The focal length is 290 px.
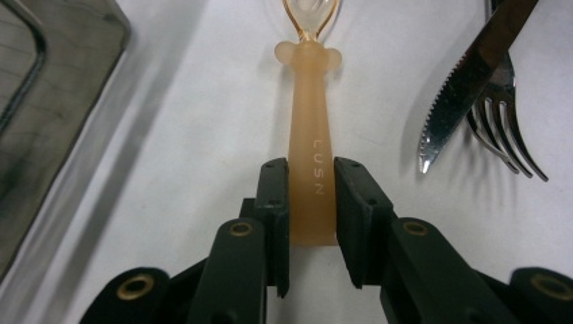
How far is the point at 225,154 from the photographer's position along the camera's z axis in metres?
0.117

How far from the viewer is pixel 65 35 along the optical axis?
9.3 centimetres

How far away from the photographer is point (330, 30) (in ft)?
0.435

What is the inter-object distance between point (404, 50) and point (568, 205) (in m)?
0.092

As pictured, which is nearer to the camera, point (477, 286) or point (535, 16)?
point (477, 286)

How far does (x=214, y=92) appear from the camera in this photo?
12.3cm

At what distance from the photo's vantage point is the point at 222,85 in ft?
0.407

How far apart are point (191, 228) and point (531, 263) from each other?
0.130 meters

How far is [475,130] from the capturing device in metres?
0.122

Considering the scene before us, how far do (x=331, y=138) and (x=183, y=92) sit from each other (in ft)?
0.213

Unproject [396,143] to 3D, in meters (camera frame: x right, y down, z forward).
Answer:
(0.046, -0.008, 0.121)

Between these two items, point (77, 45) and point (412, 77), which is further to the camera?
point (412, 77)

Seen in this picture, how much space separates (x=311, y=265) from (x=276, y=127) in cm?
5.5

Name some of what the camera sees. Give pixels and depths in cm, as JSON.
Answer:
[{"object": "amber spoon", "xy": [311, 135], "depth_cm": 9.1}]

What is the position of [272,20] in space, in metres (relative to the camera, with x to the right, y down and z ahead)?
(-0.006, -0.064, 0.133)

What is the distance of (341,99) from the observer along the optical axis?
0.125 meters

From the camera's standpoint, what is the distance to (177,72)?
0.410ft
